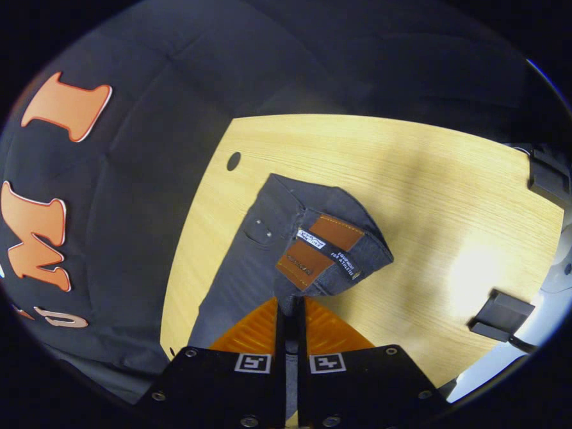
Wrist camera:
(1) Estimate depth: the point at [380, 113]. (in centimetres) Just the number.
Solution: 65.0
(2) Estimate depth: the point at [202, 257]. (in centimetres) Just the number.
Solution: 46.9
(3) Estimate depth: the point at [188, 89]. (in centimetres) Just the number.
Solution: 39.6
